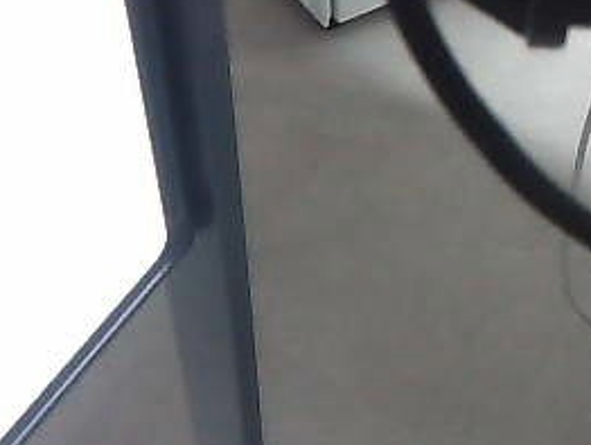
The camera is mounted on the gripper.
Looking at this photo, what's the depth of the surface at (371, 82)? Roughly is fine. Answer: That's 139 cm.
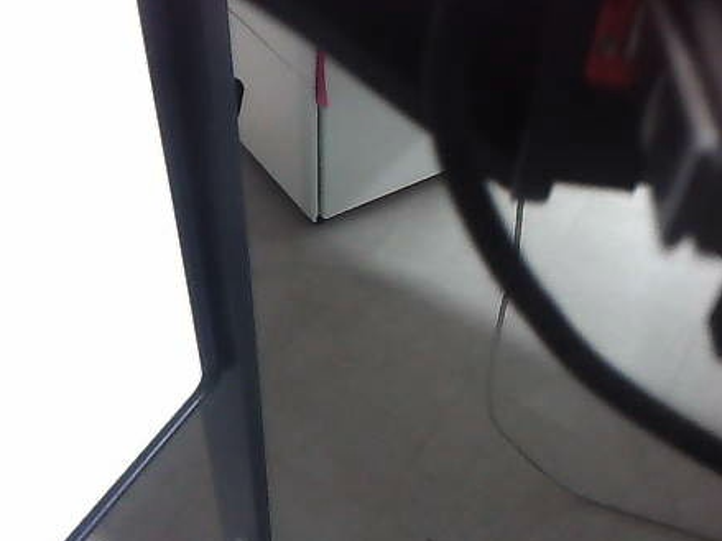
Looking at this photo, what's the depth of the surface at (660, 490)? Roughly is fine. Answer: That's 109 cm.
